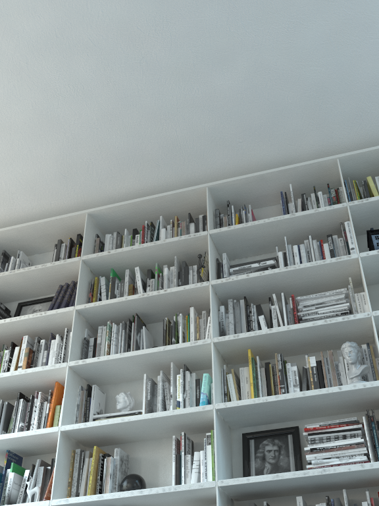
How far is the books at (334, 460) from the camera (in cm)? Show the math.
Edge pixels: (307, 465), (369, 459)
Real span ≈ 29.7 cm
Apparent span = √((369 - 307)² + (465 - 459)²) = 62 px
Focal length ≈ 580 px
Depth = focal length · real span / apparent span = 580 · 29.7 / 62 = 277.8 cm
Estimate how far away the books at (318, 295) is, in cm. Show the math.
Edge pixels: (296, 301), (347, 289)
Real span ≈ 29.7 cm
Apparent span = √((347 - 296)² + (301 - 289)²) = 52 px
Depth = focal length · real span / apparent span = 580 · 29.7 / 52 = 331.3 cm
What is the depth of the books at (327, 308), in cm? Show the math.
Edge pixels: (299, 311), (349, 306)
Real span ≈ 28.0 cm
Apparent span = √((349 - 299)² + (311 - 306)²) = 50 px
Depth = focal length · real span / apparent span = 580 · 28.0 / 50 = 324.8 cm
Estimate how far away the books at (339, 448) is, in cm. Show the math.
Edge pixels: (306, 450), (365, 445)
Real span ≈ 28.7 cm
Apparent span = √((365 - 306)² + (450 - 445)²) = 59 px
Depth = focal length · real span / apparent span = 580 · 28.7 / 59 = 282.1 cm
